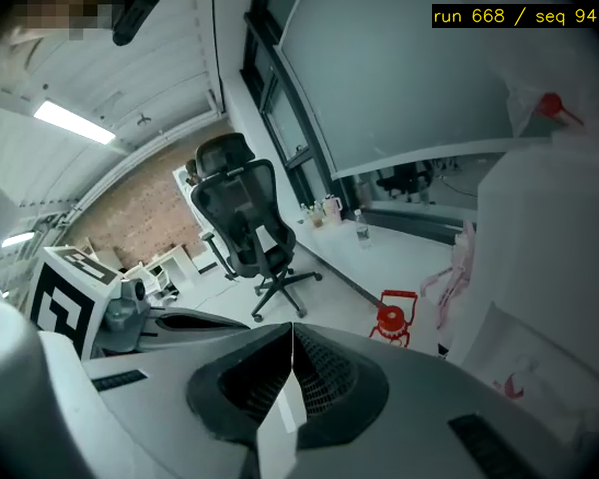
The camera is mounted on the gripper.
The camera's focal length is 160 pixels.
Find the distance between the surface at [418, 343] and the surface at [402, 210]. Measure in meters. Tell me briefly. Just about 0.9 metres.
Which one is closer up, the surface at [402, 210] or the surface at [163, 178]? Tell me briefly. The surface at [402, 210], I think.
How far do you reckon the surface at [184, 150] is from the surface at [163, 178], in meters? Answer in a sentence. They're about 0.6 metres apart.
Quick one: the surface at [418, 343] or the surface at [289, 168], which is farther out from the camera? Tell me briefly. Farther: the surface at [289, 168]
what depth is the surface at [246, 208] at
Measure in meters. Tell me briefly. Somewhere near 0.9 metres.
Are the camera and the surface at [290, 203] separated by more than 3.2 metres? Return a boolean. false
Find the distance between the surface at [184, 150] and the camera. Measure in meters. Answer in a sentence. It's about 2.4 metres away.
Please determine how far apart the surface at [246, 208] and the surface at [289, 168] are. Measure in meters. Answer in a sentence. I'd say 1.4 metres.
